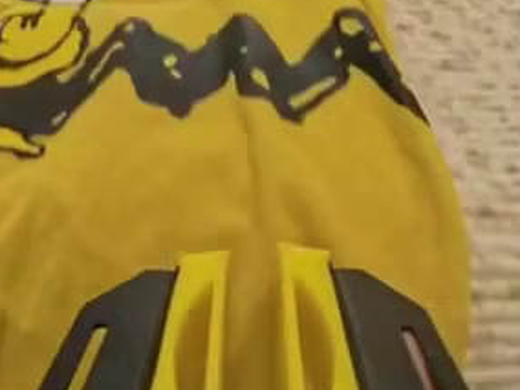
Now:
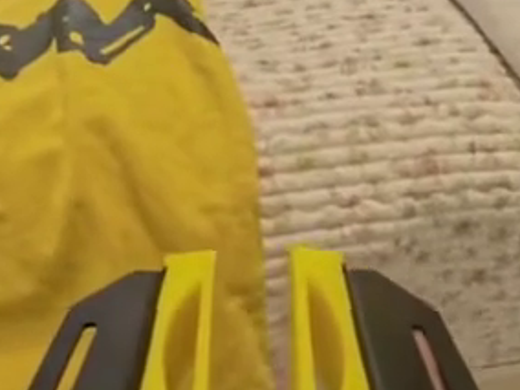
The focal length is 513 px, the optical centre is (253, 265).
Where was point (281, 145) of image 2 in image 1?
[495, 267]
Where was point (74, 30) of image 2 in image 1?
[255, 67]
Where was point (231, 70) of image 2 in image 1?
[444, 161]
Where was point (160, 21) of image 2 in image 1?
[355, 75]
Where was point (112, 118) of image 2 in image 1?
[309, 198]
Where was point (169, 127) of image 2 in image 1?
[375, 223]
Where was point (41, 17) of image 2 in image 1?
[212, 39]
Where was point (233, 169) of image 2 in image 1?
[449, 292]
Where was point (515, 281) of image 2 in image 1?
out of view
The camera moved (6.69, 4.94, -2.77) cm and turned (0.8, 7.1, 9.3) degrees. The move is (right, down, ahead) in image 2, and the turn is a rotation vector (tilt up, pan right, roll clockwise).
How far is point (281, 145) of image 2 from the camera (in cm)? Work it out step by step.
Match in image 1: (495, 267)
Lens distortion: too large to triangulate
Depth by eye ~ 25.6 cm
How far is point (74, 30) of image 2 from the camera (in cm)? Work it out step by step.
Match in image 1: (255, 67)
Lens distortion: too large to triangulate
Depth by eye ~ 30.7 cm
